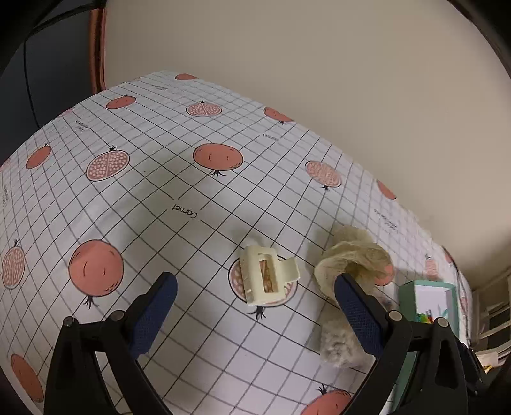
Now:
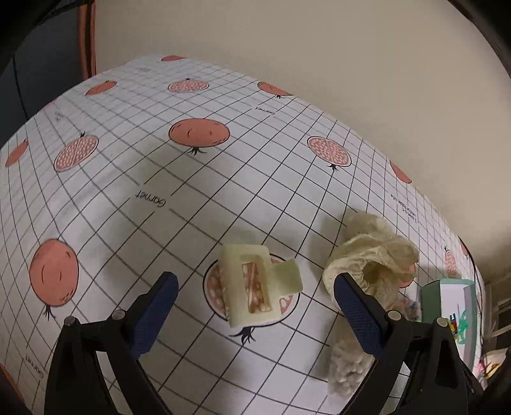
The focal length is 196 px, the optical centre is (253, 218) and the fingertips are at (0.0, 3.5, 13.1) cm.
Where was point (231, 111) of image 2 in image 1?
[242, 137]
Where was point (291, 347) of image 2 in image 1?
[291, 324]
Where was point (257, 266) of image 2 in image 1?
[268, 263]
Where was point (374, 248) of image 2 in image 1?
[353, 251]
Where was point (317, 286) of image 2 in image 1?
[310, 279]
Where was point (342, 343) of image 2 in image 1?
[330, 323]
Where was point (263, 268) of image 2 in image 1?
[272, 264]
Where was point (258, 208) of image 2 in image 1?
[267, 221]
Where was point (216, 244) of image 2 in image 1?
[237, 247]
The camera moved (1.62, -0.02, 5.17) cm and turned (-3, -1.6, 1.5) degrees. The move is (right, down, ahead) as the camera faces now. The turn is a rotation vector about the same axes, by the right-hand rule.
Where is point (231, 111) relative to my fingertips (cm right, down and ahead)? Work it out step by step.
Same point in image 1: (242, 137)
Lens distortion: too large to triangulate
Depth by eye ≈ 22.2 cm
Right of the camera ≈ -2.9 cm
Down from the camera ≈ -13.8 cm
From the fingertips = (right, down, depth) − fingertips = (-2.9, -13.8, 22.2) − (0.0, 3.5, 13.1) = (-2.9, -17.3, 9.1) cm
Is that point where the fingertips would close? no
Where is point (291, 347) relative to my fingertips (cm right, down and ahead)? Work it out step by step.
Same point in image 1: (291, 324)
Lens distortion: too large to triangulate
Depth by eye ≈ 11.1 cm
Right of the camera ≈ 2.6 cm
Down from the camera ≈ 8.9 cm
From the fingertips = (right, down, depth) − fingertips = (2.6, 8.9, 11.1) − (0.0, 3.5, 13.1) = (2.6, 5.4, -2.0) cm
Is that point where the fingertips would close? no
